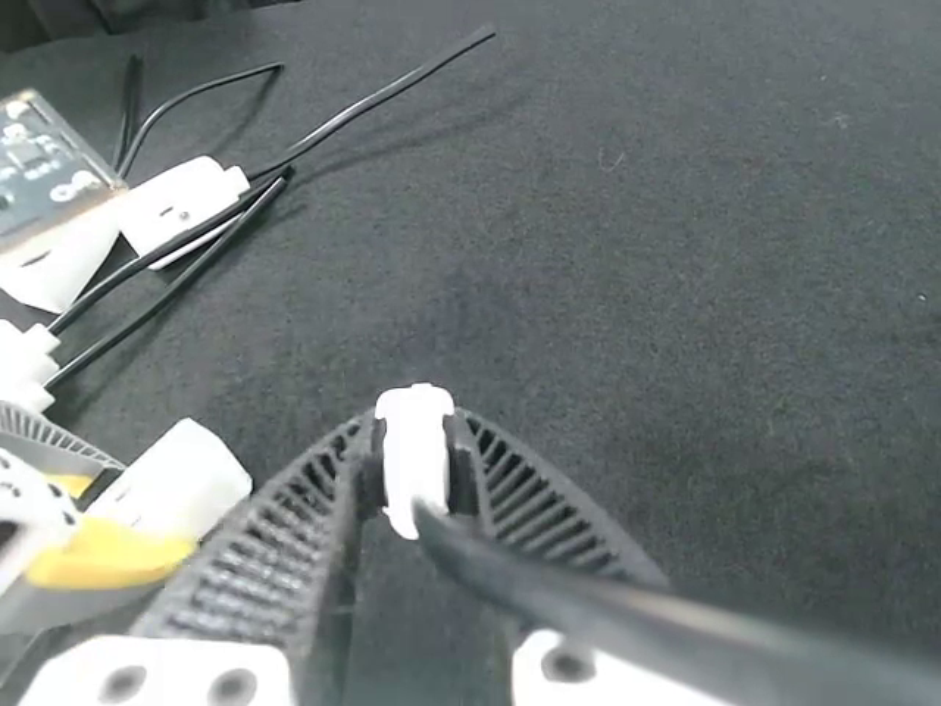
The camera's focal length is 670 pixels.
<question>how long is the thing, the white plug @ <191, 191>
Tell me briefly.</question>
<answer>My estimate is 0.053 metres.</answer>
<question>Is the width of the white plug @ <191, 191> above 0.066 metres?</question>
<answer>no</answer>
